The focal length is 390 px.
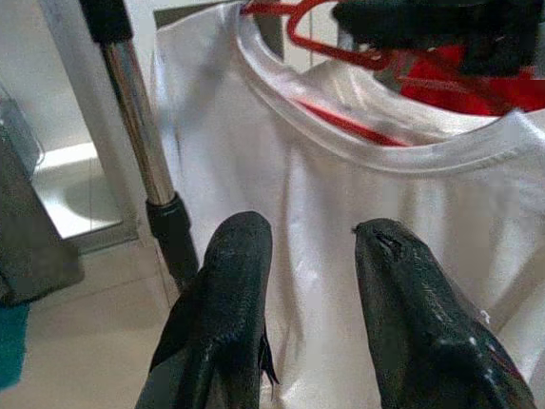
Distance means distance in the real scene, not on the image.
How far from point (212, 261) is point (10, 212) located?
41.45 inches

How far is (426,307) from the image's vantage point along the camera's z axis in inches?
2.56

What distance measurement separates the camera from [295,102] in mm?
327

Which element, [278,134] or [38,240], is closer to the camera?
[278,134]

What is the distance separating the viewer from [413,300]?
6.8 centimetres

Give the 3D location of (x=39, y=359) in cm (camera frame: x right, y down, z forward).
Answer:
(-57.5, 38.2, 96.8)

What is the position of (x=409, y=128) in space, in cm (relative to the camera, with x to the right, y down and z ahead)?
(10.6, -5.8, 29.7)

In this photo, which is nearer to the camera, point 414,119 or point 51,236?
point 414,119

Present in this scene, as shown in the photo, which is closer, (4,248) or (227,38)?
(227,38)

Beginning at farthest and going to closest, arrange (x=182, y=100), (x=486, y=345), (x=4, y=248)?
(x=4, y=248) > (x=182, y=100) > (x=486, y=345)

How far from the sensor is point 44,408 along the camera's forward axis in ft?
2.912

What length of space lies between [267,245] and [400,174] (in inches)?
9.39

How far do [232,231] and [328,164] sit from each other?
0.873ft

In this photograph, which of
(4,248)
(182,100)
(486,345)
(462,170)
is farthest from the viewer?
(4,248)

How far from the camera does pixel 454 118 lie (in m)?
0.313

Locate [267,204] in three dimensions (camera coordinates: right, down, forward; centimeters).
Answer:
(-0.4, 0.0, 39.3)

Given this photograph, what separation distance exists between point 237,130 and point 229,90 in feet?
0.125

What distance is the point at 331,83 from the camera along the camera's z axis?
1.165ft

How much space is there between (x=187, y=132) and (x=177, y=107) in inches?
1.03

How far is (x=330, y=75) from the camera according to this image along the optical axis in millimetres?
355

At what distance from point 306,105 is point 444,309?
0.925 ft

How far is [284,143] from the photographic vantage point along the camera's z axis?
355 millimetres

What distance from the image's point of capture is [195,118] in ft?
1.222
